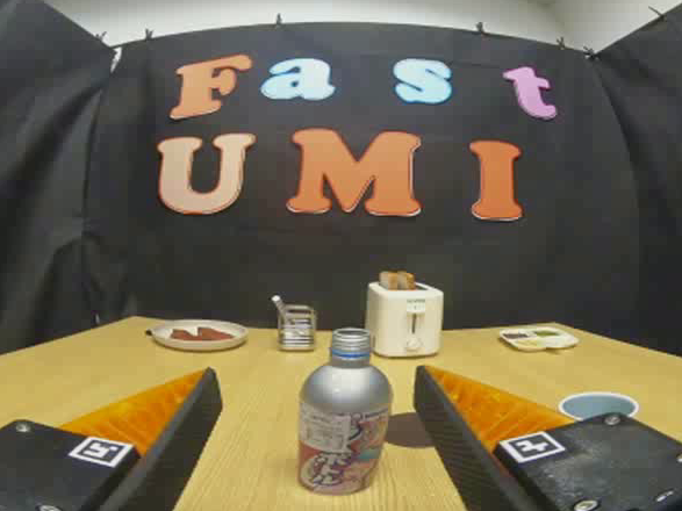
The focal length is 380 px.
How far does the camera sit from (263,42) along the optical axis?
0.903 m

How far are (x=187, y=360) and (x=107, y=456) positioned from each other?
578mm

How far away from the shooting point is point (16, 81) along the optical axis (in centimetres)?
59.2

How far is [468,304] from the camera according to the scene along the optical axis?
0.870m

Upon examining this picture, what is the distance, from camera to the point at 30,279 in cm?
73.9

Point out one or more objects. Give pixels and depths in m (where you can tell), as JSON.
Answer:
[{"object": "plate", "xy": [198, 335]}, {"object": "small metal holder", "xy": [296, 326], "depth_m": 0.690}, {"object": "wooden tabletop", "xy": [249, 495], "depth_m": 0.236}, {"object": "white toaster", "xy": [406, 318], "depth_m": 0.641}, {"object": "cup", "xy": [598, 405]}]

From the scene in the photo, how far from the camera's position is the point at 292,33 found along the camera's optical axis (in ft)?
2.960

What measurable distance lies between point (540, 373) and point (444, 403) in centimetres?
56.0

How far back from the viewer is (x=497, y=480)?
6.9 cm

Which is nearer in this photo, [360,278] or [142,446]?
[142,446]

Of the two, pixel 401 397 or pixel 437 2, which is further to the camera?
pixel 437 2

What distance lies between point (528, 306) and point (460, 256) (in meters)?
0.232

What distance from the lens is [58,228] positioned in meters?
0.813

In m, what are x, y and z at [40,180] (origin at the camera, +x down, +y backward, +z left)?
(-0.221, -0.753, 0.785)

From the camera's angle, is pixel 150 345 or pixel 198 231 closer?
pixel 150 345

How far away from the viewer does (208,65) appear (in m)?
0.904

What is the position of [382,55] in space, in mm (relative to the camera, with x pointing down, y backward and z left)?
(-617, -894, -127)

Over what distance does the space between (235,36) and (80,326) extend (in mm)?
1054
